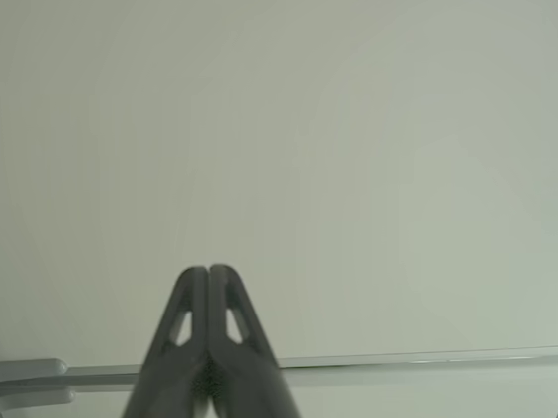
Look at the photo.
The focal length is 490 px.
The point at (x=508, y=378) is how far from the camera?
Maybe 95 centimeters.
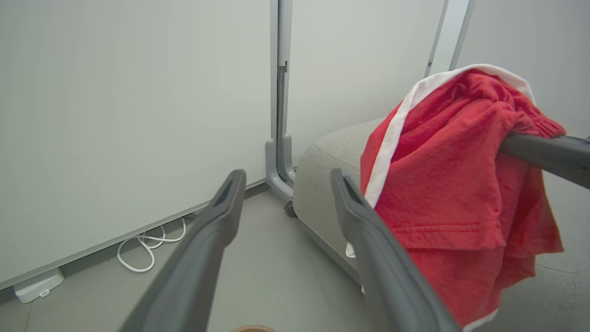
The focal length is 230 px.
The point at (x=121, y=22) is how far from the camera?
Maybe 44 centimeters.
